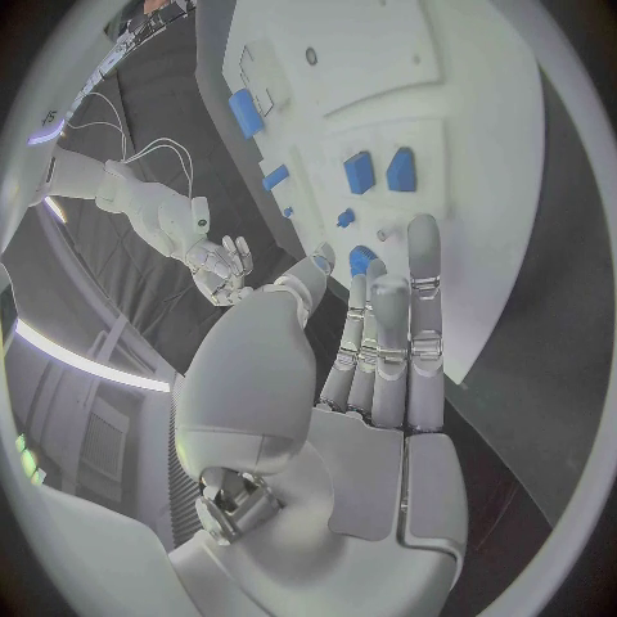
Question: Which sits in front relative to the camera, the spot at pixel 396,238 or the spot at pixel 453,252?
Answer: The spot at pixel 453,252.

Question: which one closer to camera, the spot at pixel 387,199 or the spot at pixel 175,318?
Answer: The spot at pixel 387,199.

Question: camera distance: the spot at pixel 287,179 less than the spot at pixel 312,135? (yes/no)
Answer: No.

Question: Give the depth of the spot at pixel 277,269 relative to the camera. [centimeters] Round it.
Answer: 142 centimetres.

